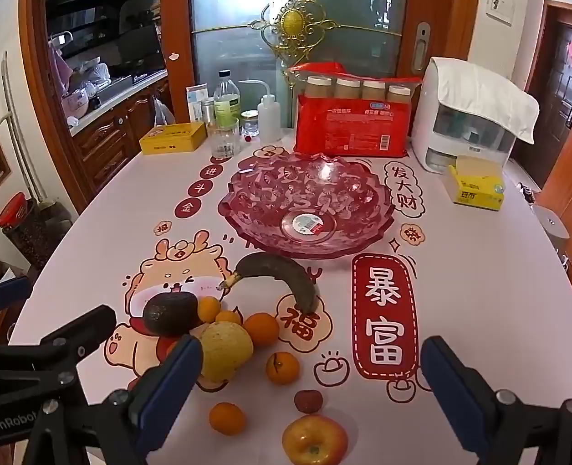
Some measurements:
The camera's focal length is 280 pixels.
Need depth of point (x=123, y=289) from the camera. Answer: ~15.8in
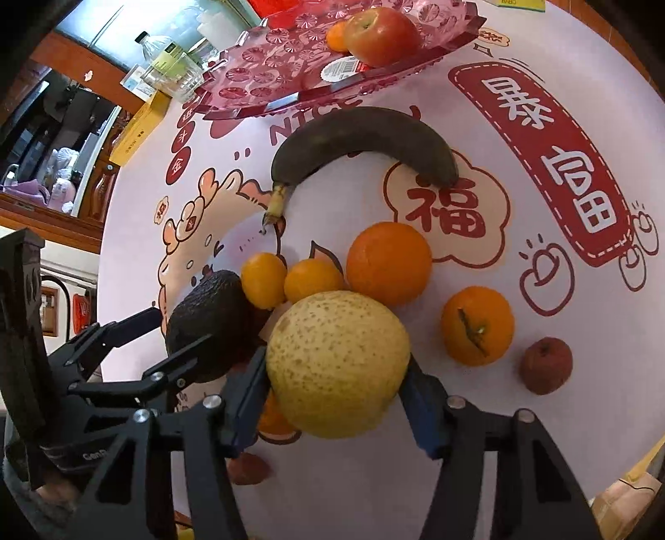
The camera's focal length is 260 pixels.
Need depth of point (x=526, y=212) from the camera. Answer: ~4.8in
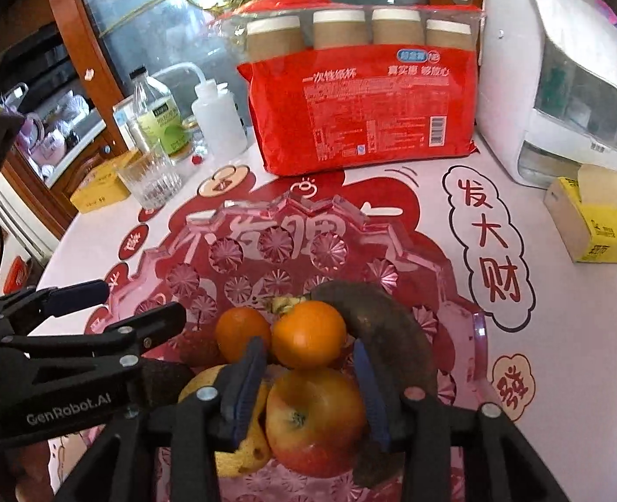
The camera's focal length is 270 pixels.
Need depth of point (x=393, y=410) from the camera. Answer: ~2.6in
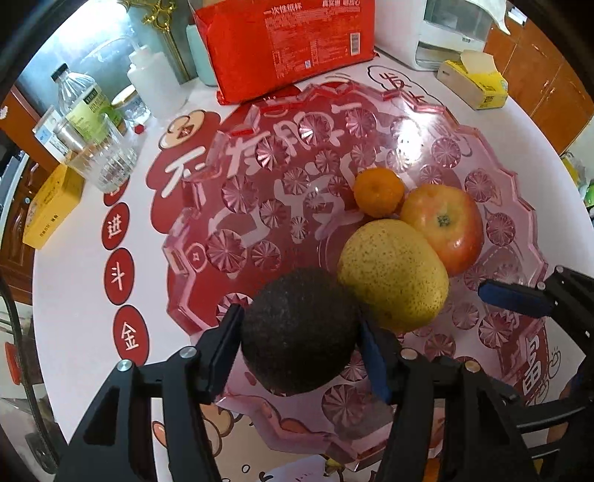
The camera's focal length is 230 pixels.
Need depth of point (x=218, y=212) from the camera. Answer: ~5.7in
